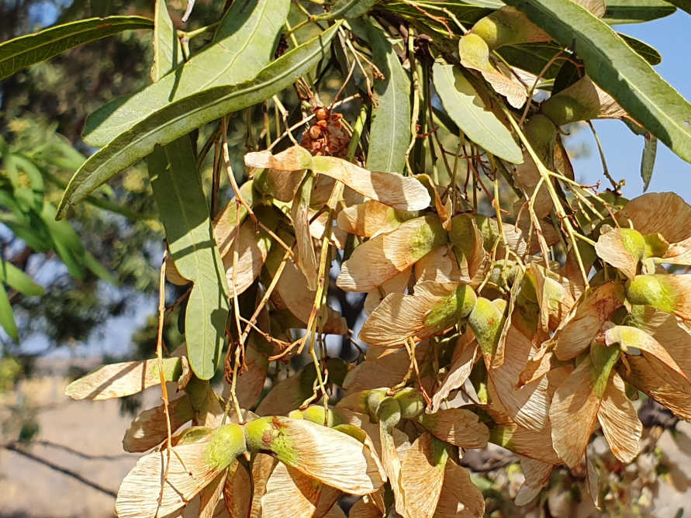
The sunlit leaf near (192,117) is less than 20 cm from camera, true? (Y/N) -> N
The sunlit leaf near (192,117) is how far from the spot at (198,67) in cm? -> 2.6 cm
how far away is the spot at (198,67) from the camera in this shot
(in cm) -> 34.6 cm
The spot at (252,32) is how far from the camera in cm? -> 35.7 cm
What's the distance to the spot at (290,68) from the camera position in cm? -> 34.5 cm
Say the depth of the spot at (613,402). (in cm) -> 32.5 cm
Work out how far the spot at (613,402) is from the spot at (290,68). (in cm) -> 13.3 cm
